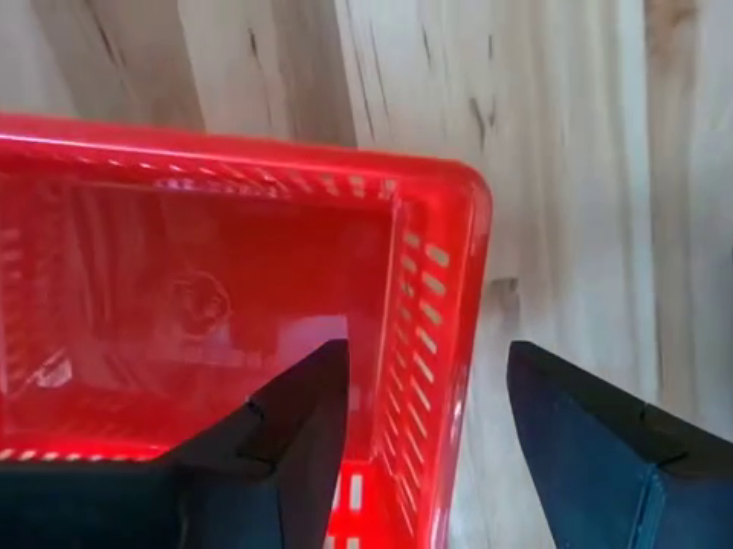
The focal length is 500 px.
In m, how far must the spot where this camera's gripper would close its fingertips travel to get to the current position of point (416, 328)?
0.024

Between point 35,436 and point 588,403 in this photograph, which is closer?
point 588,403

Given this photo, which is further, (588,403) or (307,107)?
(307,107)

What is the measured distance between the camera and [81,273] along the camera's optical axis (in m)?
0.157

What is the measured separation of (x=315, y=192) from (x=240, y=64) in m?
0.043

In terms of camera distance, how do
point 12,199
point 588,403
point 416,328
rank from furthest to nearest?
point 12,199 → point 416,328 → point 588,403

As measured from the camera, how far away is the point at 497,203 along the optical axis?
0.513 ft

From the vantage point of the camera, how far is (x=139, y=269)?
15.7 cm

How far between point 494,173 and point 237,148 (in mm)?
83

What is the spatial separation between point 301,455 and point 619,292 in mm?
137

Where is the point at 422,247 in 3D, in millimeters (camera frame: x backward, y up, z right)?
(-130, 7, 15)

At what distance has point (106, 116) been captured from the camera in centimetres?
15.1

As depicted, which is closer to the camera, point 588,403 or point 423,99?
point 588,403

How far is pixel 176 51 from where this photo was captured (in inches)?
5.77

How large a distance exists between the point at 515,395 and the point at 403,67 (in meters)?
0.100

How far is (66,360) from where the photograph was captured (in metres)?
0.163

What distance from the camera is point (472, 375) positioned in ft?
0.564

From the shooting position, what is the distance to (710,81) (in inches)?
5.74

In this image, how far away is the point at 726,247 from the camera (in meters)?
0.159

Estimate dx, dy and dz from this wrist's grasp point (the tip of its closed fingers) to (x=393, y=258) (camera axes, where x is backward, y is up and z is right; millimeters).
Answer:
(-46, 25, -8)

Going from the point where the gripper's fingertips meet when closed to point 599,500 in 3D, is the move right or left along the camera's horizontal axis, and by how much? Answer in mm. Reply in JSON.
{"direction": "right", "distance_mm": 17}

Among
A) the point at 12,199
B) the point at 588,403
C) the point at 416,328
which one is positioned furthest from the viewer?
the point at 12,199

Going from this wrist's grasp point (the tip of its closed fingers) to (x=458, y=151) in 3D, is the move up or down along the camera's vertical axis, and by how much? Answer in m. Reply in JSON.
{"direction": "up", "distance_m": 0.058}

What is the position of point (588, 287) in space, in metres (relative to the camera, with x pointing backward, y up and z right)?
(-0.163, -0.004, 0.075)

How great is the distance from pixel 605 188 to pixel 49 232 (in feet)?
0.569

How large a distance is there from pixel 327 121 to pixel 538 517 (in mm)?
166

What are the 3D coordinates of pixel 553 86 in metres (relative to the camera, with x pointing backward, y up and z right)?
(-0.147, 0.057, 0.057)
